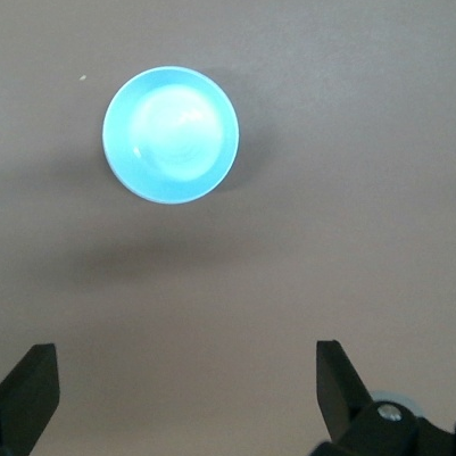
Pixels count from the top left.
[request] To grab the blue bowl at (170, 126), do I steer left or right?
[reply] left
[request] what's the forward distance to the blue bowl from the fingertips along the approach axis
Give it in centimeters.
[reply] 27.7 cm
[request] To get the blue bowl straight ahead of the gripper, up or down in its camera view?
[reply] up
